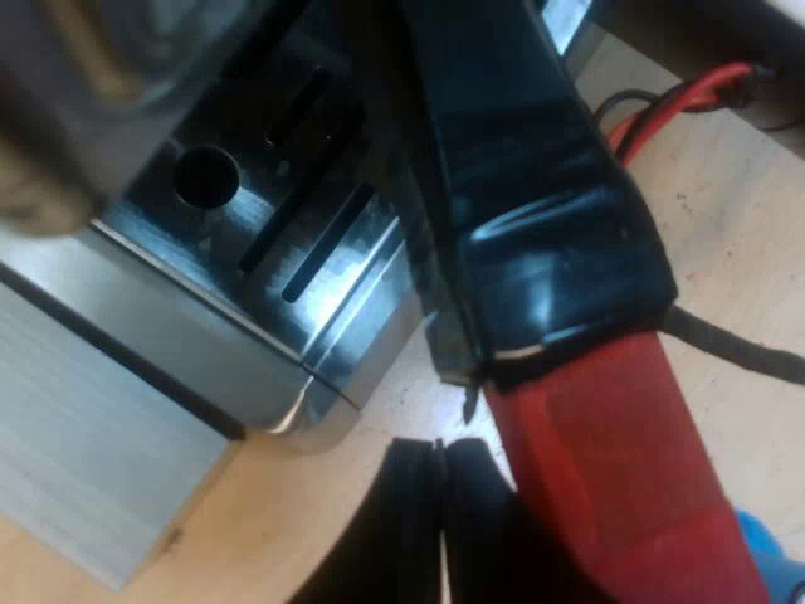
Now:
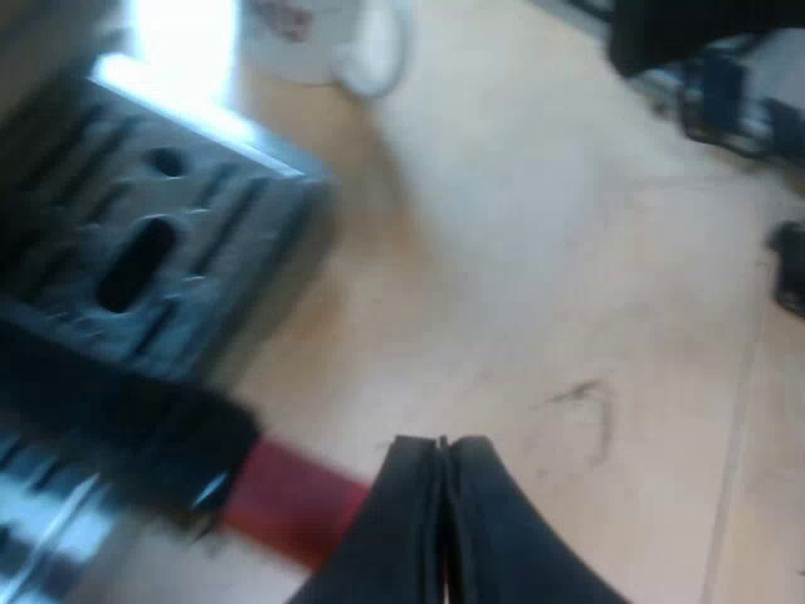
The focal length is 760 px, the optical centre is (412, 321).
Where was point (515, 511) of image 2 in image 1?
on the gripper
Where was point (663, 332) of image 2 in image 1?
out of view
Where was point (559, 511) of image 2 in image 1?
out of view
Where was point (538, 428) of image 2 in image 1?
out of view
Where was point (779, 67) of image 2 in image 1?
out of view
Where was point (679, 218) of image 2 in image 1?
out of view
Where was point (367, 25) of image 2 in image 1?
out of view
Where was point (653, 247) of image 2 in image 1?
out of view
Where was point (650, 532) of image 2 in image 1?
out of view
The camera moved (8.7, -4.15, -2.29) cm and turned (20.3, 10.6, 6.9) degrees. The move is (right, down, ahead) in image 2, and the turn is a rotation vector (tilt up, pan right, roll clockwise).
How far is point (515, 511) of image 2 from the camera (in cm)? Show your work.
In image 1: it moves with the camera, so can't triangulate
Depth by eye ≈ 9.2 cm
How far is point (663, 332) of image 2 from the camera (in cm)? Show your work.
In image 1: out of view, so can't triangulate
Depth by eye ≈ 46.1 cm
